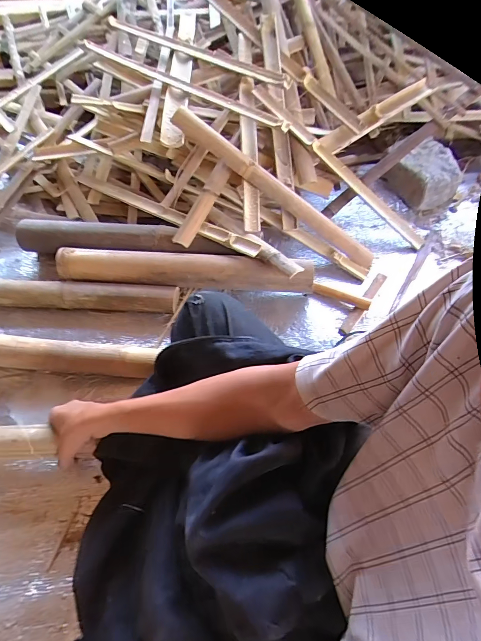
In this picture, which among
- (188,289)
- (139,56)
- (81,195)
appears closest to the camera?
(188,289)

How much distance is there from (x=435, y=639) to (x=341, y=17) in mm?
1217

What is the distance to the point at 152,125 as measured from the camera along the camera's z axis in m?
0.750

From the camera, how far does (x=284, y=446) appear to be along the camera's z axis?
1.360ft

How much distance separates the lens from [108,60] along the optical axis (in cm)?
83.8

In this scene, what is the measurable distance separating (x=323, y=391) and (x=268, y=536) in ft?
0.531

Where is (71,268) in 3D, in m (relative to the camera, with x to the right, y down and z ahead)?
(-0.344, -0.106, 0.734)

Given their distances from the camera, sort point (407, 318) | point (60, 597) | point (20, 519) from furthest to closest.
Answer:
point (20, 519) → point (60, 597) → point (407, 318)

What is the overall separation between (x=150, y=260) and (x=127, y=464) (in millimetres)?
390

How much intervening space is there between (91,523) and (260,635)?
27.6cm

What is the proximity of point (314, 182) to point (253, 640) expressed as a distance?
2.623 ft

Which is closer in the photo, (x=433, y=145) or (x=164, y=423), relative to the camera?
(x=164, y=423)

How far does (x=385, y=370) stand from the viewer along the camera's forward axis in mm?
320

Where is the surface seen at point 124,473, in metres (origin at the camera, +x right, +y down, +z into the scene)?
(-0.164, 0.214, 0.507)

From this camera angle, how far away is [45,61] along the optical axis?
0.997m

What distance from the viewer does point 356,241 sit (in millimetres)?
851

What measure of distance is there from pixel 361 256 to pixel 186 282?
0.403m

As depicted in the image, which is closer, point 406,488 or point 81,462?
point 406,488

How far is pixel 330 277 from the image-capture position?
79.4 cm

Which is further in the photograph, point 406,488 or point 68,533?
point 68,533

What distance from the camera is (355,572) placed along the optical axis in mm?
362

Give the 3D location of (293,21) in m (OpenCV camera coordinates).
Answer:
(0.150, -0.842, 1.014)

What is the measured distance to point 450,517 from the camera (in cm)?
29.4
